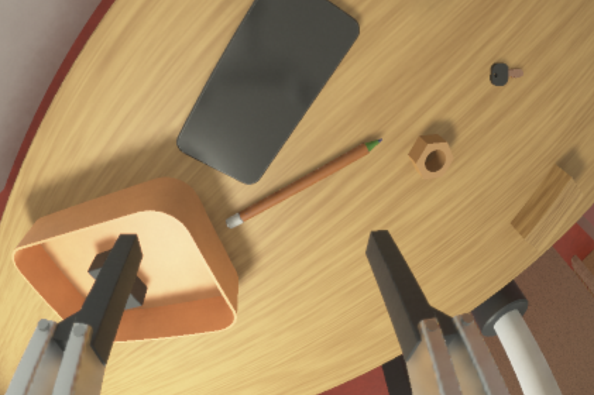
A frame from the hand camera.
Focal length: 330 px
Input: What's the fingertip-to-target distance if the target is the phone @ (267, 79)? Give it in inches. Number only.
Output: 4.9
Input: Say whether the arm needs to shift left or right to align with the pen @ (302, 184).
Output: right
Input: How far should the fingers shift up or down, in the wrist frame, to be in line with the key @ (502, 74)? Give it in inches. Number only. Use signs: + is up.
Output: +2.8
